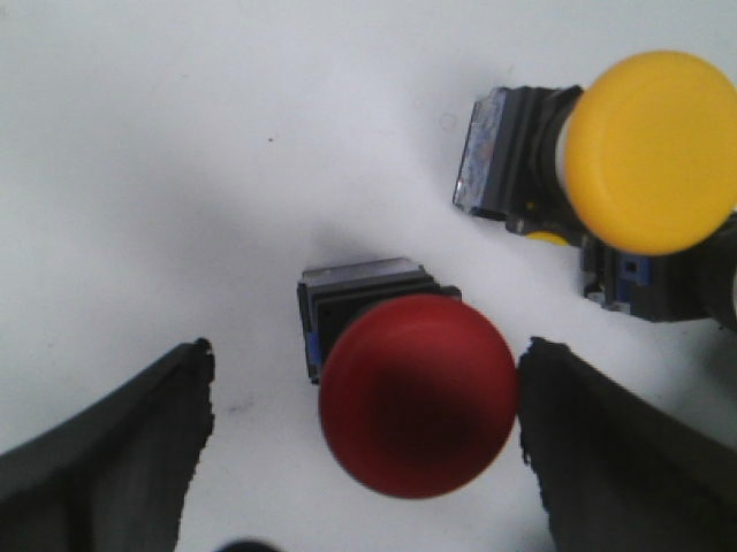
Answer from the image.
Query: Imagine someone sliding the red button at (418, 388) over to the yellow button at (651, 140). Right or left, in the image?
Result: Right.
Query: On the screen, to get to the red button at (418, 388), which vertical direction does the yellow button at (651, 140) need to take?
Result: Down.
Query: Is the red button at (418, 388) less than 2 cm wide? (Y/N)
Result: N.
